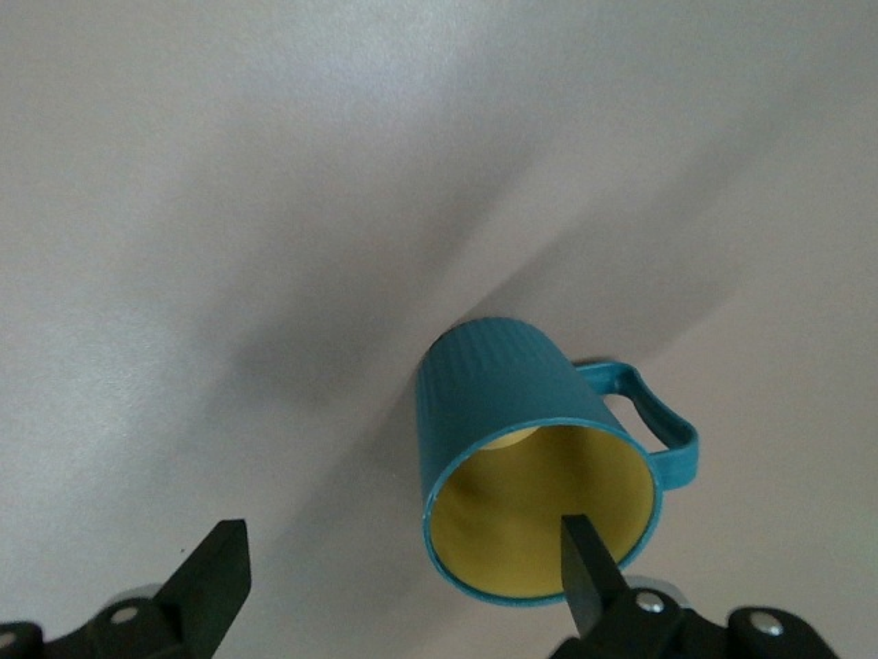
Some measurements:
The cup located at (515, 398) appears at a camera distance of seven inches.
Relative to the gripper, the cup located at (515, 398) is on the right.
